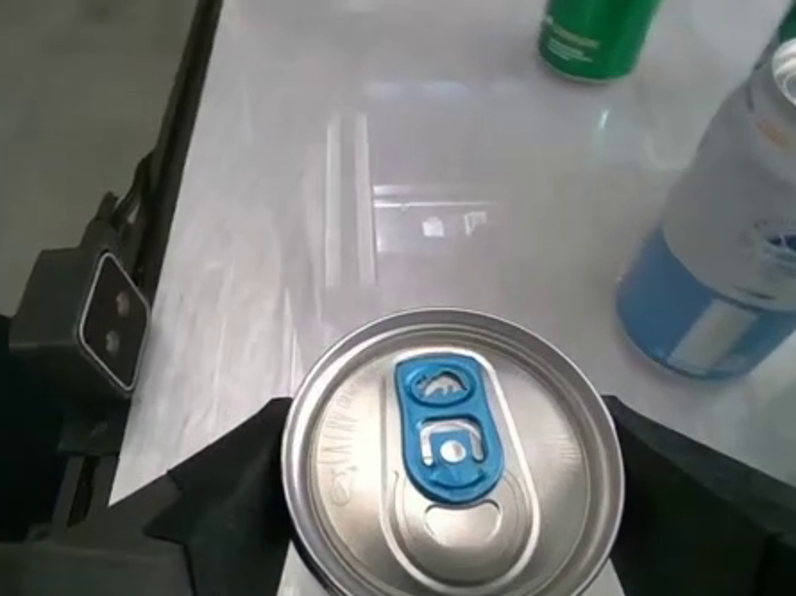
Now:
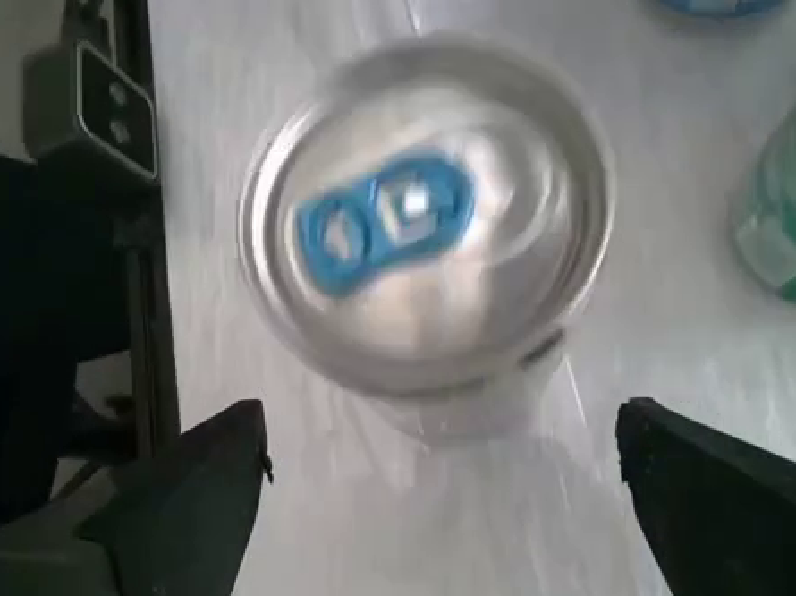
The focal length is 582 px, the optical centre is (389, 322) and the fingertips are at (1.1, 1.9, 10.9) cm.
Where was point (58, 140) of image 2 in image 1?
[46, 340]
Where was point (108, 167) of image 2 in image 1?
[88, 376]
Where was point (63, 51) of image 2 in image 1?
[84, 256]
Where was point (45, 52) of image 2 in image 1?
[63, 251]
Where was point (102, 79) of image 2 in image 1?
[113, 288]
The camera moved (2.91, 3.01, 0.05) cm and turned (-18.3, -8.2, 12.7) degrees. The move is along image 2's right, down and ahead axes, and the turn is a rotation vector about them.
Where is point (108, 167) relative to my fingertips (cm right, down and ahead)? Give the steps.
In image 1: (88, 376)
Lens distortion: small
With the camera's turn undone = (88, 376) rotated by (18.3, 8.2, -12.7) degrees = (183, 245)
Parallax in y = 245 - 167 = 78 px
Pixels from centre = 245 - 322 = -77 px
Depth = (focal length · move down - pixels from centre · move ahead) / parallax = (582 · 3.01 - (-77) · 0.05) / 78 = (1751.82 - (-3.85)) / 78 = 1755.67 / 78 = 22.5 cm
Right of the camera = (x - centre x) · depth / focal length = (108 - 389) · 22.5 / 582 = -10.9 cm
Down from the camera = (y - centre y) · depth / focal length = (167 - 322) · 22.5 / 582 = -6.0 cm
Offset = (right, down, depth) - fingertips = (-10.9, -6.0, 22.5) - (1.1, 1.9, 10.9) = (-12.0, -7.9, 11.6) cm
Would the fingertips close on that exact spot? no
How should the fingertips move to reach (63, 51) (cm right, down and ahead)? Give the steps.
In image 1: (84, 256)
Lens distortion: small
With the camera's turn undone = (84, 256) rotated by (18.3, 8.2, -12.7) degrees = (139, 130)
Parallax in y = 130 - 51 = 79 px
Pixels from centre = 130 - 322 = -192 px
Depth = (focal length · move down - pixels from centre · move ahead) / parallax = (582 · 3.01 - (-192) · 0.05) / 79 = (1751.82 - (-9.6)) / 79 = 1761.42 / 79 = 22.3 cm
Right of the camera ≈ -12.7 cm
Down from the camera ≈ -10.5 cm
Offset = (right, down, depth) - fingertips = (-12.7, -10.5, 22.3) - (1.1, 1.9, 10.9) = (-13.8, -12.4, 11.4) cm
Would the fingertips close on that exact spot? no
